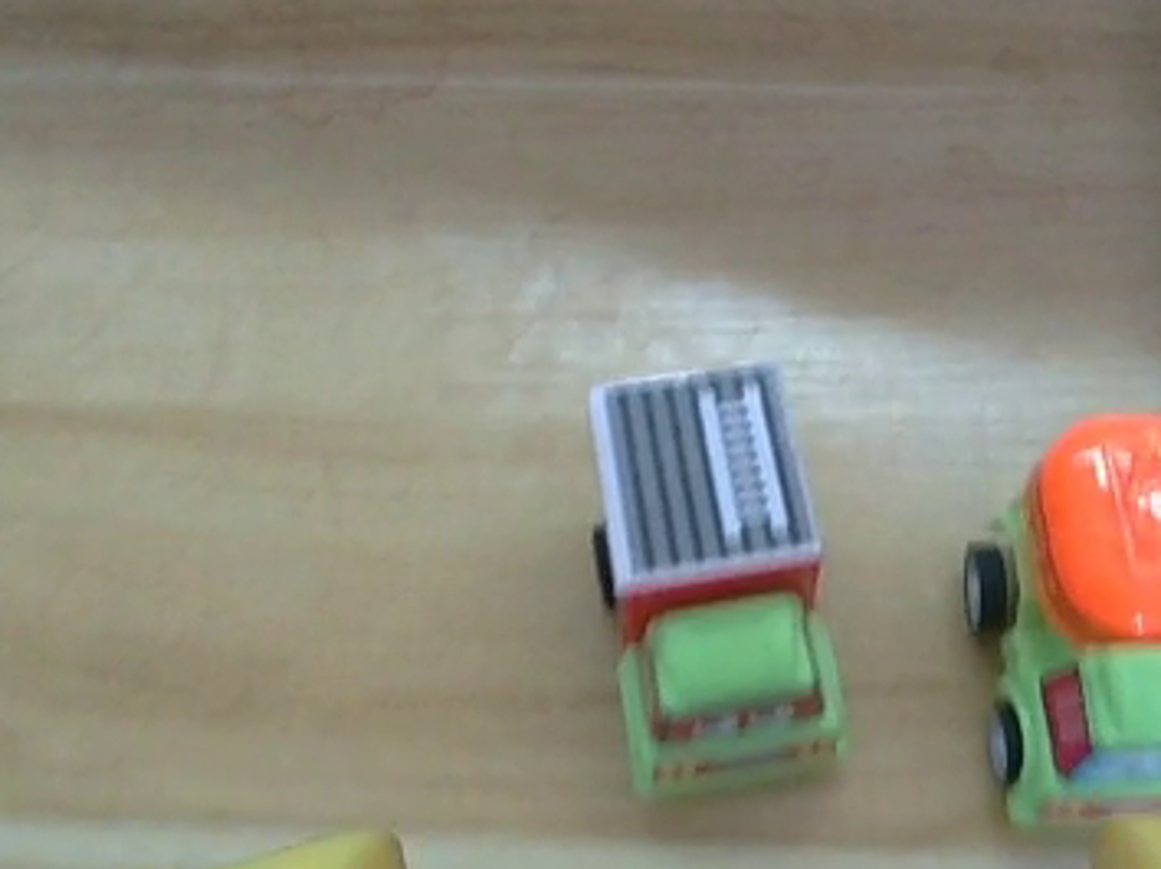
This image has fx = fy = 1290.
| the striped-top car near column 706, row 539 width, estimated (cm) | 2.7 |
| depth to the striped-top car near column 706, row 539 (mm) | 159 |
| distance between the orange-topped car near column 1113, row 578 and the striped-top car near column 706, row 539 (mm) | 51 |
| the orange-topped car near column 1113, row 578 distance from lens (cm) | 16.0 |
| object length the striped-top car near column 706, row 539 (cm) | 5.7 |
